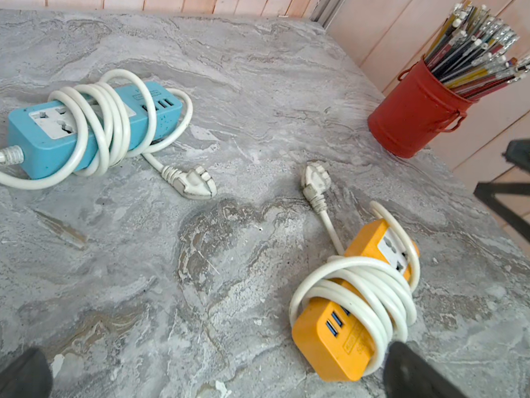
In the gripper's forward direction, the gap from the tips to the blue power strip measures 0.172 metres.
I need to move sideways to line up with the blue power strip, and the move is 0.128 metres to the left.
